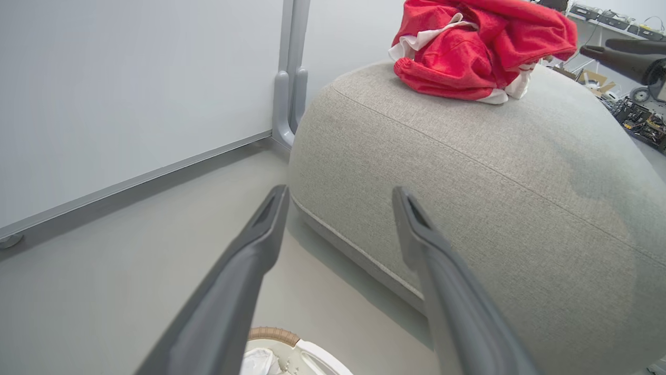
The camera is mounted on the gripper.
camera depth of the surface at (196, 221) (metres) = 0.531
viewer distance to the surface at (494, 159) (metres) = 0.292
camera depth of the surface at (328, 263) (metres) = 0.527
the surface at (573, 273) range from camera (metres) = 0.263
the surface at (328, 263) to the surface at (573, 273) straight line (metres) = 0.377
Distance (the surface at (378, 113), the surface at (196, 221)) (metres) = 0.427
